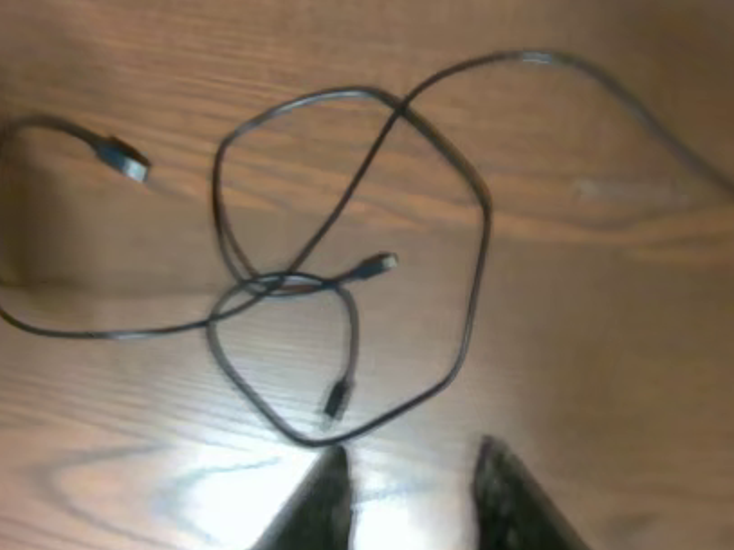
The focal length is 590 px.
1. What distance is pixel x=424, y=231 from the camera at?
around 42.1 centimeters
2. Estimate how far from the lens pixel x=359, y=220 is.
around 42.7 centimeters
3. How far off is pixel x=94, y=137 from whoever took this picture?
around 44.8 centimeters
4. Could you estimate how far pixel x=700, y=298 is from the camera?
around 39.9 centimeters
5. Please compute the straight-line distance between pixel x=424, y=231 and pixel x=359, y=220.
around 4.8 centimeters
